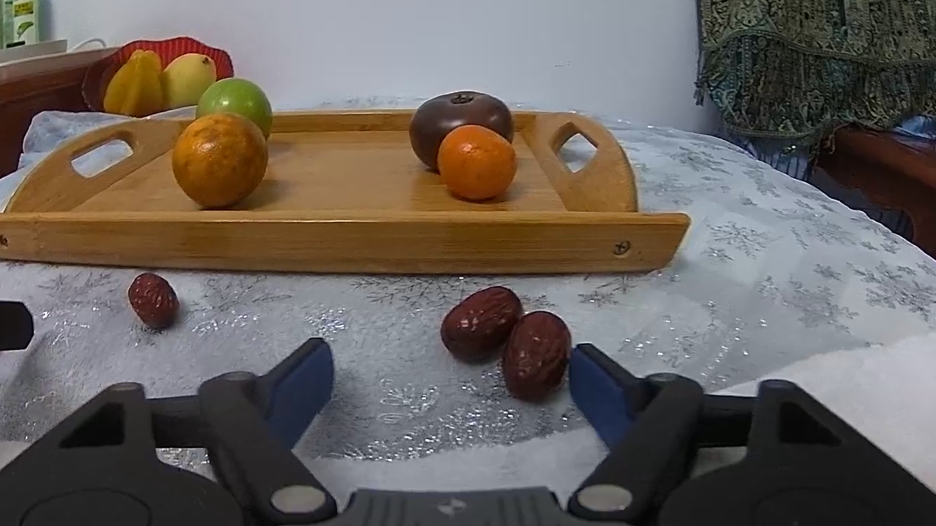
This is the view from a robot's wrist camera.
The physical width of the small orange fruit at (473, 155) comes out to 4 cm.
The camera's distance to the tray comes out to 21 cm.
